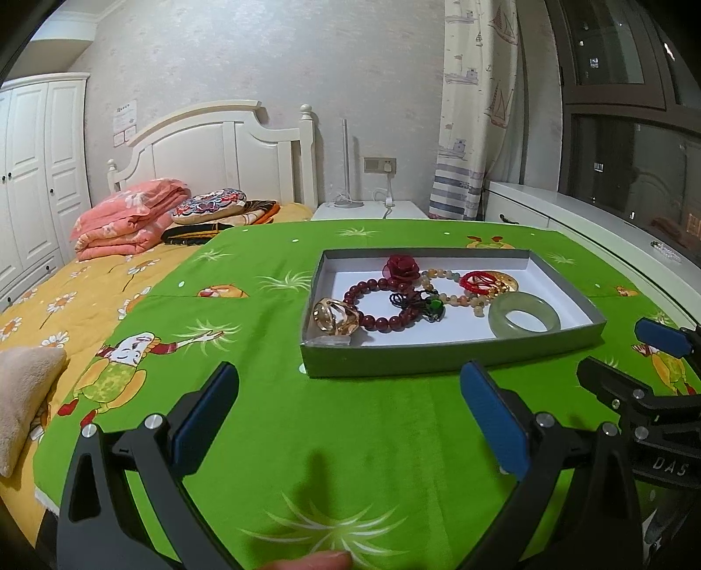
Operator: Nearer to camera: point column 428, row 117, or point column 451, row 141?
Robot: point column 451, row 141
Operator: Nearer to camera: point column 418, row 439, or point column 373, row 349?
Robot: point column 418, row 439
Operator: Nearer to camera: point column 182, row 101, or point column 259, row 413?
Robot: point column 259, row 413
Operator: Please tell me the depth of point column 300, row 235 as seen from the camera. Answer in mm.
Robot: Somewhere near 476 mm.
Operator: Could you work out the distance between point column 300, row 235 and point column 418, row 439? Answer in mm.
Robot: I get 402 mm.
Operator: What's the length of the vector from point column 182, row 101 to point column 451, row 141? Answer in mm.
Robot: They're about 1578 mm apart.
